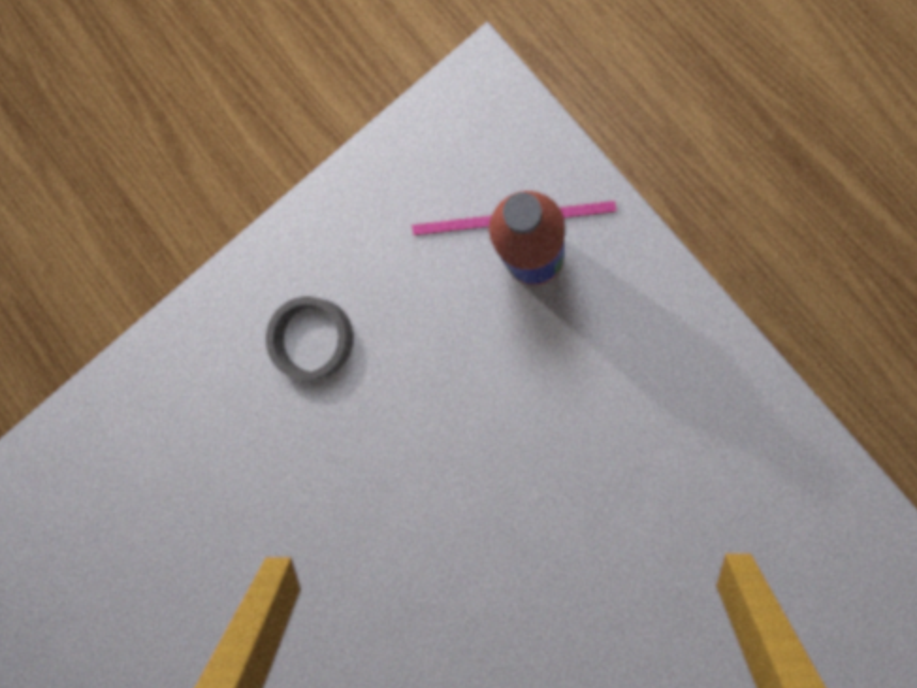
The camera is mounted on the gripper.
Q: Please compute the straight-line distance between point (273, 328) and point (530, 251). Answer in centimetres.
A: 32.3
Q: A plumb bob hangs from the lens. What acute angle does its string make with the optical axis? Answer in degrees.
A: 12
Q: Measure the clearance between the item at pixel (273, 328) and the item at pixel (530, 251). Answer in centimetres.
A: 19.1
